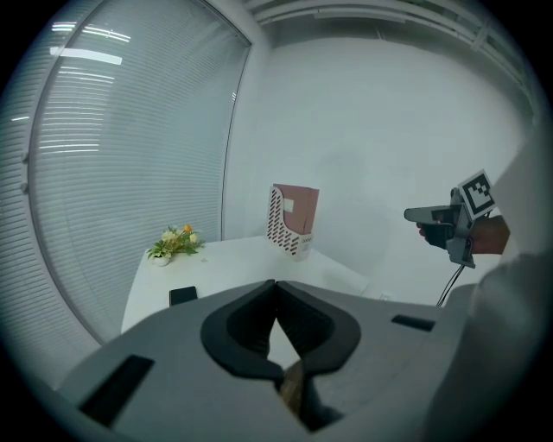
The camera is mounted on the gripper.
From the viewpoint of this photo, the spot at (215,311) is 0.057m away.
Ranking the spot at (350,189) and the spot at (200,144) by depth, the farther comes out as the spot at (350,189).
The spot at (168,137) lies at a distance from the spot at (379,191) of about 1.264m.
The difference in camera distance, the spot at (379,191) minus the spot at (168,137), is 0.196m.
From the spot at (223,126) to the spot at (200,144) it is 0.233m.
